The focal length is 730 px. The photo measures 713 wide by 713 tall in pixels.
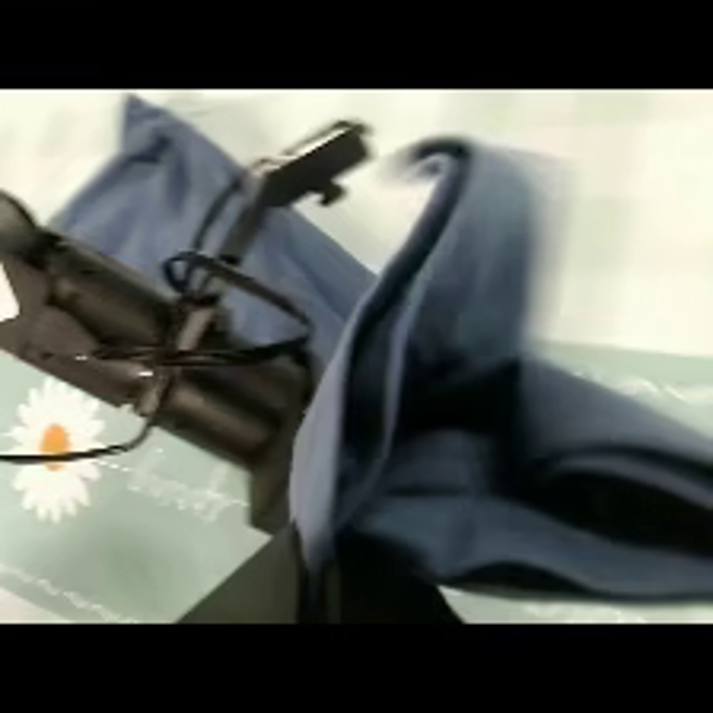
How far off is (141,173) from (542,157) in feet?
1.036

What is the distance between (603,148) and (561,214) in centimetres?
4.0

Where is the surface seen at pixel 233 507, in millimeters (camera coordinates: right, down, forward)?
(-54, 79, 517)

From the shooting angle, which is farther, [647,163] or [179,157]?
[179,157]

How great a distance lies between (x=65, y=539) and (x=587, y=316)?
44.4cm

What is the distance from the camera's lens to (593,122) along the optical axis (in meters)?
0.406

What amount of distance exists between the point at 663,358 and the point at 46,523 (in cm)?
49.3

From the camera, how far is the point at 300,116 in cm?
50.9

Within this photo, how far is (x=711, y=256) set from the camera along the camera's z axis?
1.215 feet

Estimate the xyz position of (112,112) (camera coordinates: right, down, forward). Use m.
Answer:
(-0.166, -0.239, 0.617)

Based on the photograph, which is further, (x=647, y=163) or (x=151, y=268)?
(x=151, y=268)

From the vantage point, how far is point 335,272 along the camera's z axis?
46.5cm

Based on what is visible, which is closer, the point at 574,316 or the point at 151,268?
the point at 574,316

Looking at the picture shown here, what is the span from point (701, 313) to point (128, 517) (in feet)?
1.378

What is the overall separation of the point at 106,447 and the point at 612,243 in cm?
40.0

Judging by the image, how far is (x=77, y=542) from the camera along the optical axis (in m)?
0.601

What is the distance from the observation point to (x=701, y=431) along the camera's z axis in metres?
0.365

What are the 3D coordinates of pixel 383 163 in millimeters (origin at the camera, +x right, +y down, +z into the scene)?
(48, -151, 475)

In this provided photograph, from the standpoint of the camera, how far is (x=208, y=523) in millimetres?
530

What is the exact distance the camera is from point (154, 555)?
556 mm

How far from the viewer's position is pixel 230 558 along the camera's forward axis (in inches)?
20.33
